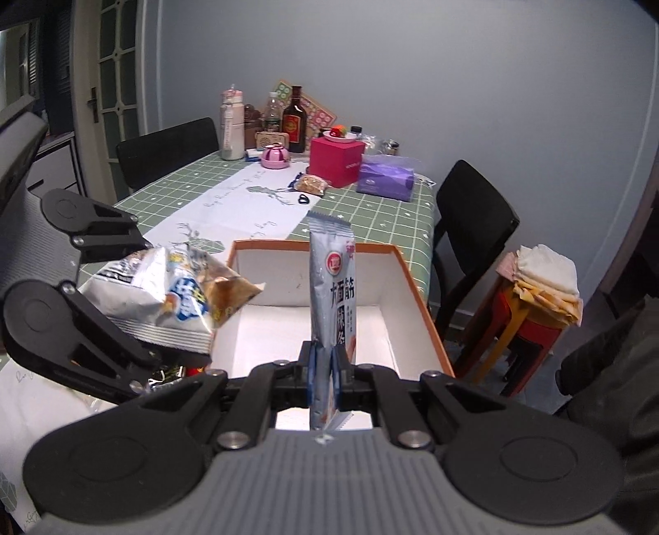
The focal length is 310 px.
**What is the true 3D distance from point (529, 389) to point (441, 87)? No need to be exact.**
53 in

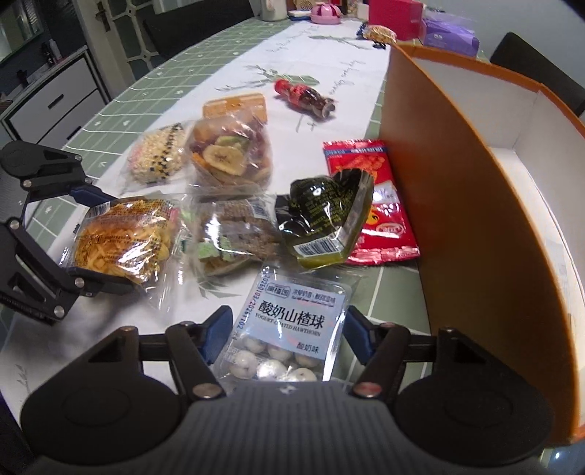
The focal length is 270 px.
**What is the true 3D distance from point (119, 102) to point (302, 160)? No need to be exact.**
18 in

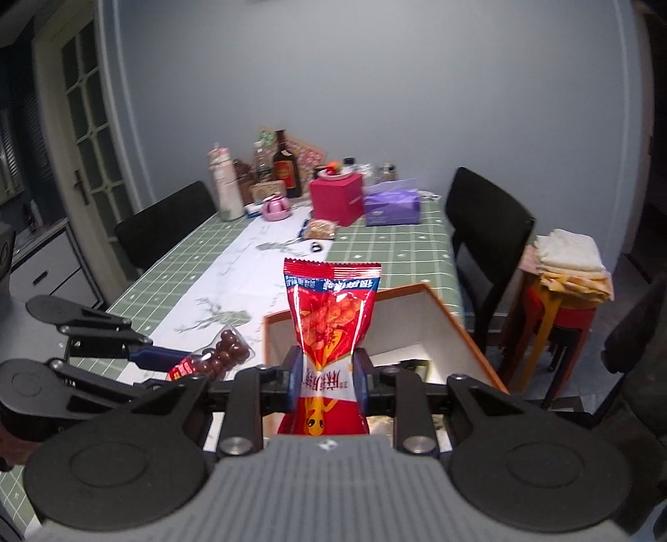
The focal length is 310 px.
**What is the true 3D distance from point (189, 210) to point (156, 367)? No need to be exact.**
39 in

